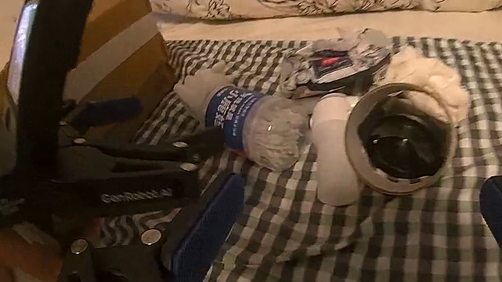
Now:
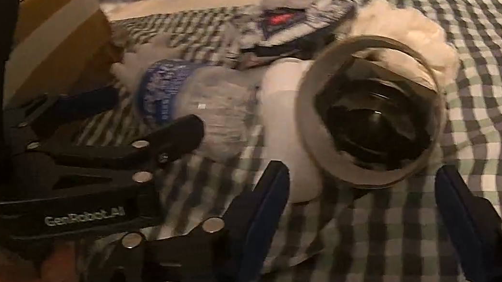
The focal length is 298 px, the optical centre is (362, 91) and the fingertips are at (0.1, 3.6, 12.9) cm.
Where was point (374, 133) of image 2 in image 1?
[401, 155]
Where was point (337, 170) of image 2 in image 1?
[374, 181]
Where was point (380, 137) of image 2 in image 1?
[405, 158]
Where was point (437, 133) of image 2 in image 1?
[449, 157]
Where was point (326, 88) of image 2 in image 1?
[367, 120]
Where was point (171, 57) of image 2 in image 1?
[231, 84]
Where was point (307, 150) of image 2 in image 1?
[352, 166]
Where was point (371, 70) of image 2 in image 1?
[402, 106]
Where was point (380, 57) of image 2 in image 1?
[408, 96]
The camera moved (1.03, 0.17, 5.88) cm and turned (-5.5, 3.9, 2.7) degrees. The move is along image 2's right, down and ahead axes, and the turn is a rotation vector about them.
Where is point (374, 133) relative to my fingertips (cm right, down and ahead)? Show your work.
In image 1: (401, 155)
Lens distortion: too large to triangulate
Depth ≈ 17.9 cm
Right of the camera = (x - centre x) * depth / focal length = (374 - 362) * 17.9 / 298 = 0.7 cm
Down from the camera = (y - centre y) * depth / focal length = (133 - 91) * 17.9 / 298 = 2.5 cm
Offset = (right, down, depth) - fingertips = (0.7, 2.5, 17.9) - (0.1, 3.6, 12.9) = (0.6, -1.1, 5.0) cm
Would closing now pinch that exact spot? no
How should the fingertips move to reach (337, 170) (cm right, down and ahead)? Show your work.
In image 1: (374, 181)
Lens distortion: too large to triangulate
Depth ≈ 16.3 cm
Right of the camera ≈ -1.4 cm
Down from the camera ≈ 4.5 cm
Offset = (right, down, depth) - fingertips = (-1.4, 4.5, 16.3) - (0.1, 3.6, 12.9) = (-1.5, 0.9, 3.4) cm
Would closing now pinch that exact spot? no
